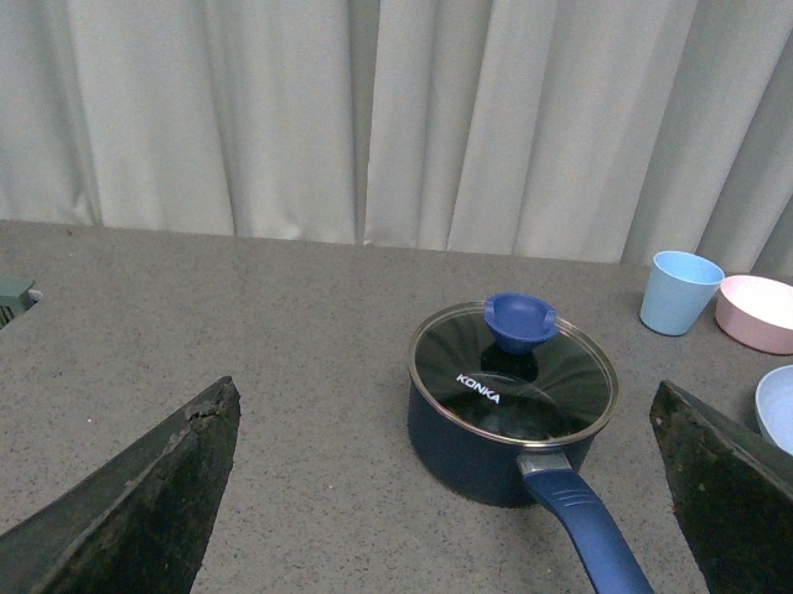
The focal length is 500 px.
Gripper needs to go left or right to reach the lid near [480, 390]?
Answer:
right
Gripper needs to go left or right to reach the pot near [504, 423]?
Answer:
right
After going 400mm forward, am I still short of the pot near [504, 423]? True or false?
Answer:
False
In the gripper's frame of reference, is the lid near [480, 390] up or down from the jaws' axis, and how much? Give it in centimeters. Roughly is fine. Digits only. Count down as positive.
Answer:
16
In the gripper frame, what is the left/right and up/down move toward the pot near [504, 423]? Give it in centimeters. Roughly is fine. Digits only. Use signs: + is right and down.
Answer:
(6, 17)
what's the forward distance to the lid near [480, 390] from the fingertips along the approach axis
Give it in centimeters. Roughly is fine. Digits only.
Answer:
20
